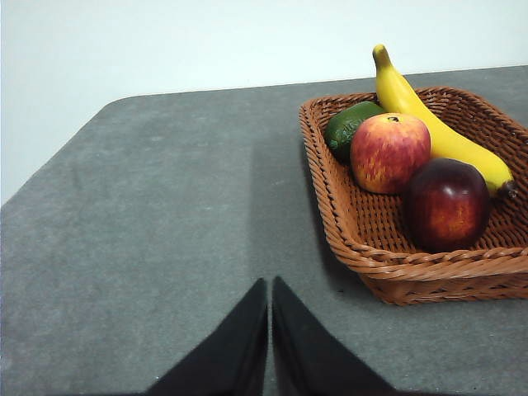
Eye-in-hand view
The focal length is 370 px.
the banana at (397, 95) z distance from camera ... 39.2 centimetres
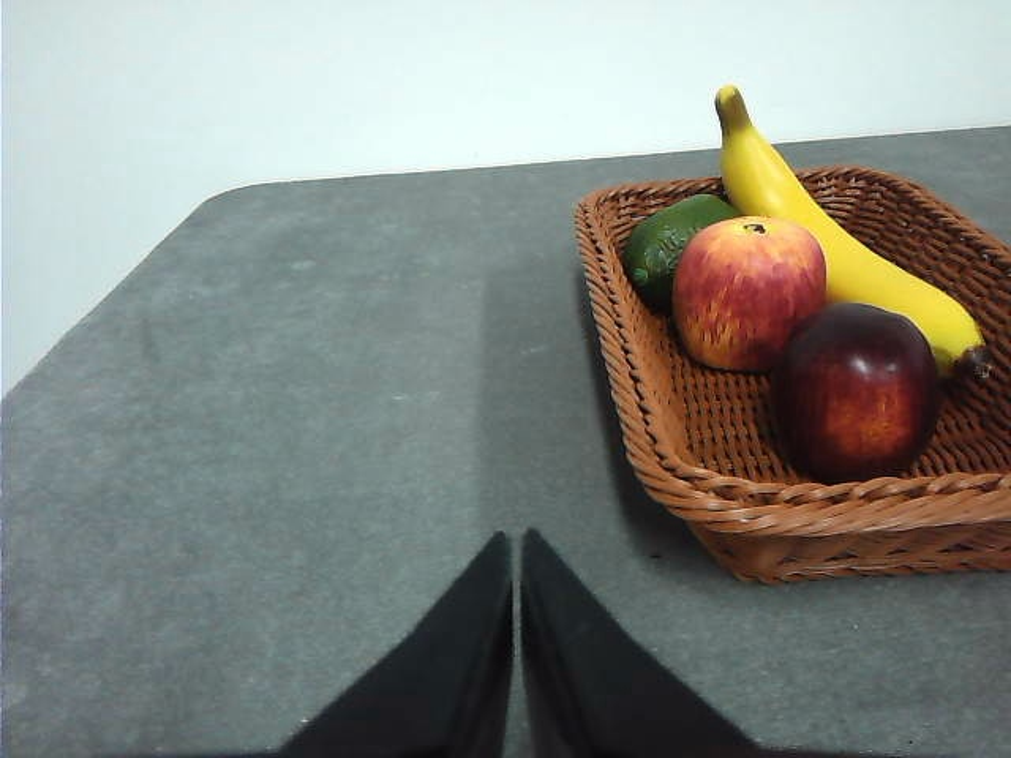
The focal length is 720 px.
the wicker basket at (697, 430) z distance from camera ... 31.7 centimetres
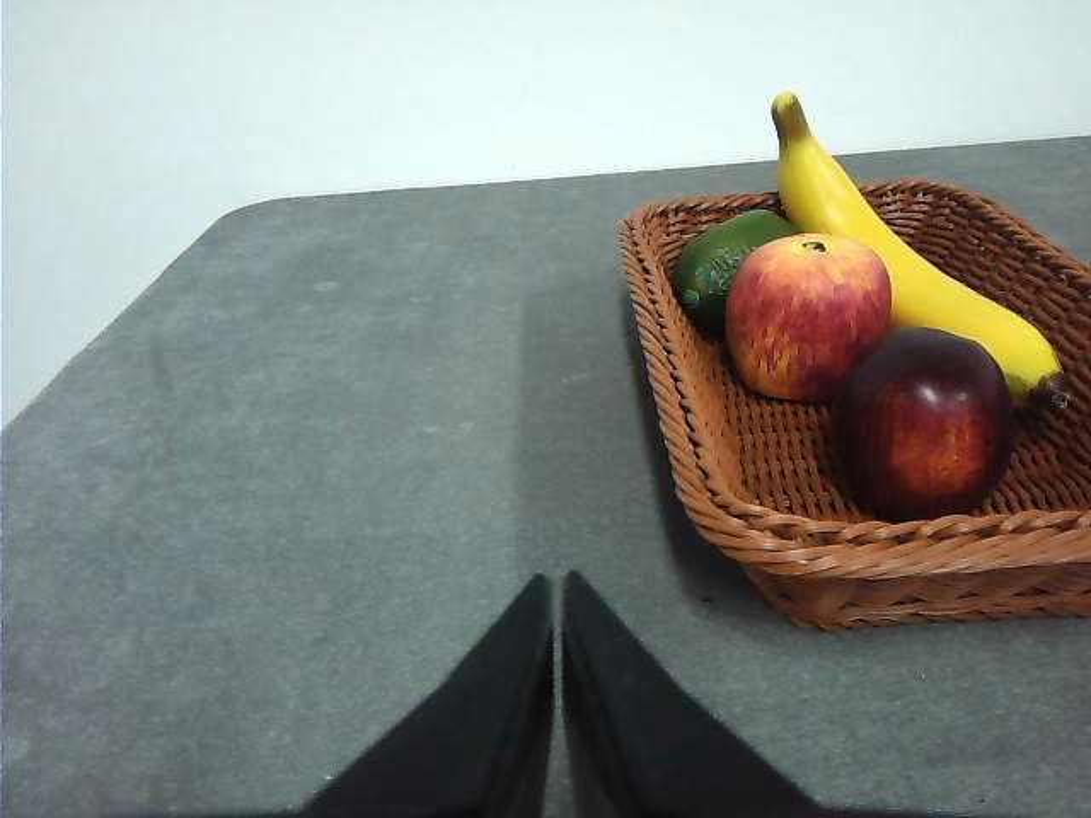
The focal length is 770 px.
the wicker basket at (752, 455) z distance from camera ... 32.1 centimetres
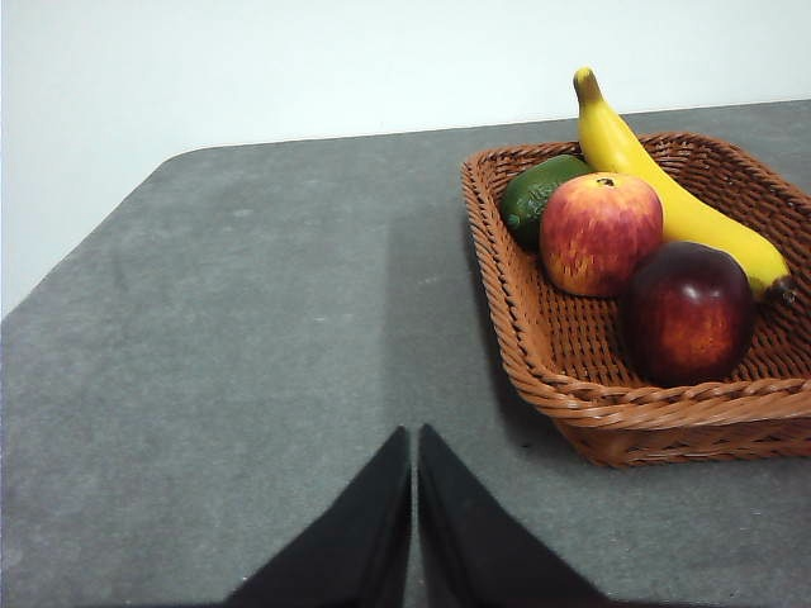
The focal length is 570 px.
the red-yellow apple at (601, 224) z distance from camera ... 31.6 centimetres
